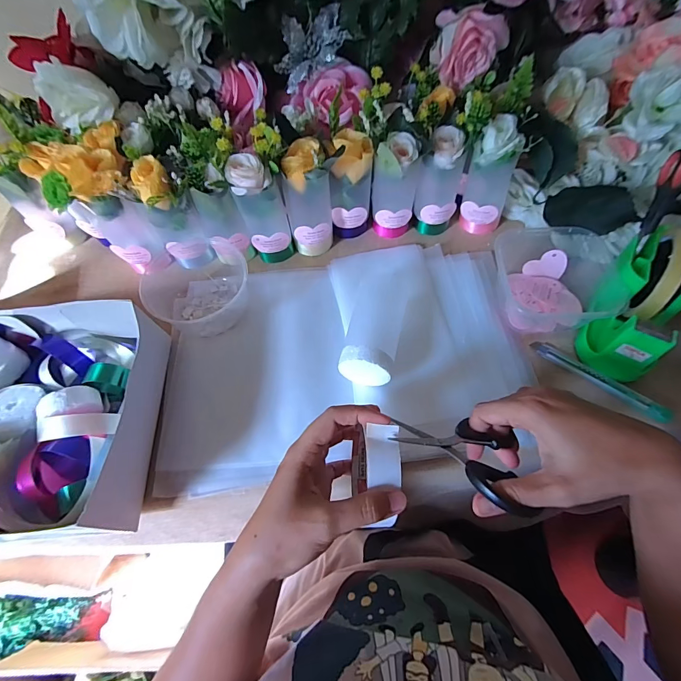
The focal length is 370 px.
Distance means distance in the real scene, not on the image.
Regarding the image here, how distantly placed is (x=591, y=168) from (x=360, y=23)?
0.322m

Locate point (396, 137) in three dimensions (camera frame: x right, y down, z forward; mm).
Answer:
(62, -223, 405)

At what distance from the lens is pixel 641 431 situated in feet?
0.804

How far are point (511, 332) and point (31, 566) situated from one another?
2.330 feet

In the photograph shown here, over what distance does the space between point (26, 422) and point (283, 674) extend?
0.305 metres

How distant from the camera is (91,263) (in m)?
0.505

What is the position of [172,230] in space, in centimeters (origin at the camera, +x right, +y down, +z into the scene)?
(-19.2, -12.7, 43.3)

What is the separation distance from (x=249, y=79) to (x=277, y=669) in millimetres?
546

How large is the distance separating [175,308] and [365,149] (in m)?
0.287

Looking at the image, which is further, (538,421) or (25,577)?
(25,577)

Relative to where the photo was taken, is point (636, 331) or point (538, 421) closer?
point (538, 421)

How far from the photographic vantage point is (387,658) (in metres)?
0.250

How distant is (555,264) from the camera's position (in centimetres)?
42.8

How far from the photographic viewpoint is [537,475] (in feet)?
0.815

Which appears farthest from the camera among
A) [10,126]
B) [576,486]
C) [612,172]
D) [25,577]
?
[25,577]

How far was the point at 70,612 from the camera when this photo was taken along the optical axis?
76.8 cm

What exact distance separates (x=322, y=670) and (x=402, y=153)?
0.448 metres

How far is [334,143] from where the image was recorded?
1.306 feet

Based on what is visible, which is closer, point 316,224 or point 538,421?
point 538,421

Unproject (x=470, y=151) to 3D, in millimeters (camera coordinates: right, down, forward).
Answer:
(147, -214, 415)

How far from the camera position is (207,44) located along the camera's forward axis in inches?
15.17

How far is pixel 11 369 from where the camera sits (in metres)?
0.398

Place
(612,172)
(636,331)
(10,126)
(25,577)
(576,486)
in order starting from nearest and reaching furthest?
1. (576,486)
2. (636,331)
3. (10,126)
4. (612,172)
5. (25,577)
